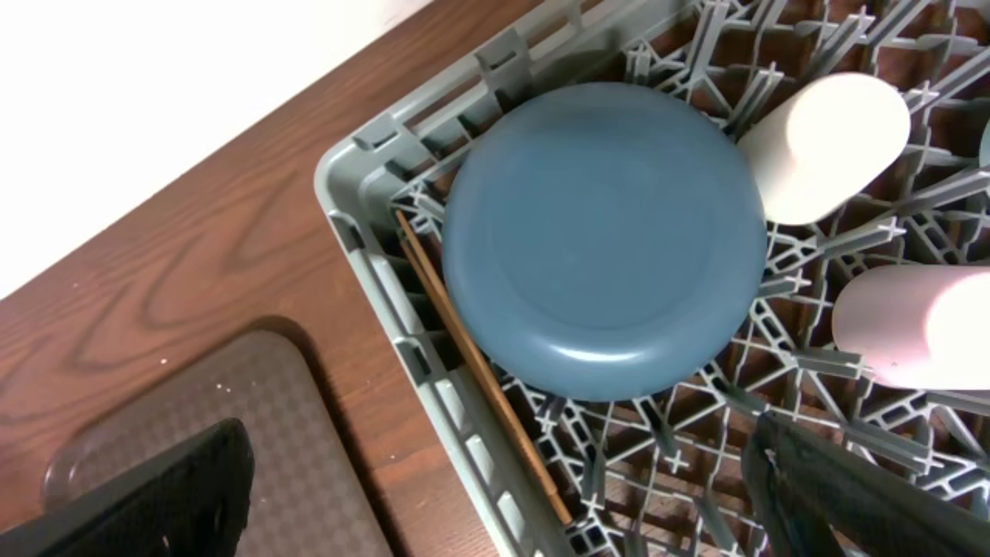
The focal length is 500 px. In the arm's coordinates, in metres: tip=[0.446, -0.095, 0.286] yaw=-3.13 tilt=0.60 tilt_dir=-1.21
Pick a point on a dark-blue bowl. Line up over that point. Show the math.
Dark-blue bowl: at (607, 232)
Spot straight below the gripper: (569, 383)
Offset right in the image ≈ 0.022 m
Offset up in the image ≈ 0.082 m
Image right, in the arm's axes = (cos(yaw), sin(yaw)) = (cos(-3.13), sin(-3.13)) = (-1.000, -0.012)
Image up, in the arm's axes = (-sin(yaw), cos(yaw)) = (0.012, -1.000)
Move = offset right * image right + offset up * image up = 0.022 * (-1.000, -0.012) + 0.082 * (0.012, -1.000) = (-0.021, -0.082) m
Goal = tip + move = (0.446, -0.095) + (-0.021, -0.082) = (0.425, -0.177) m
Length of the move = sqrt((-0.021)^2 + (-0.082)^2) = 0.085 m
Lined up before moving (within 0.02 m)? 0.085 >= 0.02, so no
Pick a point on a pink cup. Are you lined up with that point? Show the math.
Pink cup: at (913, 308)
Spot straight below the gripper: (569, 383)
Offset right in the image ≈ 0.172 m
Offset up in the image ≈ 0.041 m
Image right, in the arm's axes = (cos(yaw), sin(yaw)) = (cos(-3.13), sin(-3.13)) = (-1.000, -0.012)
Image up, in the arm's axes = (-sin(yaw), cos(yaw)) = (0.012, -1.000)
Move = offset right * image right + offset up * image up = 0.172 * (-1.000, -0.012) + 0.041 * (0.012, -1.000) = (-0.172, -0.043) m
Goal = tip + move = (0.446, -0.095) + (-0.172, -0.043) = (0.274, -0.138) m
Length of the move = sqrt((-0.172)^2 + (-0.043)^2) = 0.177 m
Lined up (within 0.02 m)? 0.177 >= 0.02, so no
